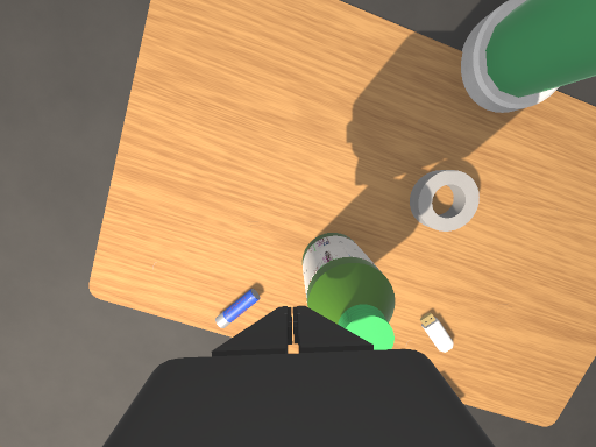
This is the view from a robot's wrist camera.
<question>Compute the depth of the plug @ (437, 333) in camera coordinates.</question>
<answer>Approximately 0.292 m</answer>
<question>For this image, determine the depth of the bottle @ (348, 289).</question>
<answer>Approximately 0.173 m</answer>
<question>How far does the camera sit from the battery @ (238, 309)?</question>
<answer>Approximately 0.276 m</answer>
<question>How far is the spot at pixel (488, 72) away from the plug @ (437, 333)?</question>
<answer>Approximately 0.256 m</answer>
<question>Estimate the camera's range to the spot at pixel (345, 58).</question>
<answer>Approximately 0.248 m</answer>
<question>What distance separates the spot at pixel (38, 163) from the camera?</question>
<answer>Approximately 0.260 m</answer>
